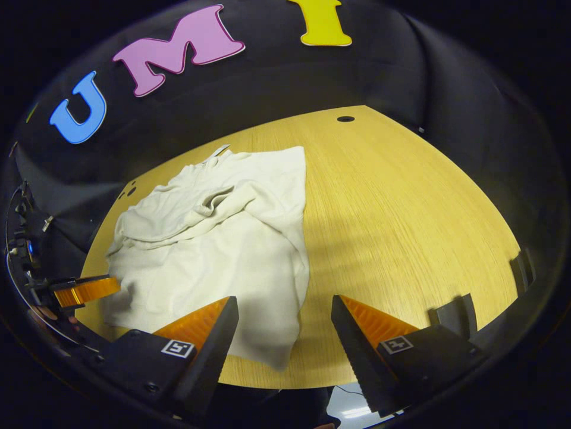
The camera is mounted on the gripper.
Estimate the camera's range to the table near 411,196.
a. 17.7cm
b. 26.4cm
b
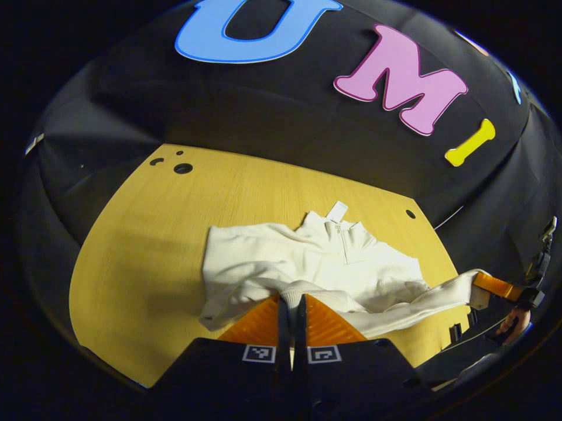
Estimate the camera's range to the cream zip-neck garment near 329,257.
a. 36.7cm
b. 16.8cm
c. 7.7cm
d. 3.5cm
a
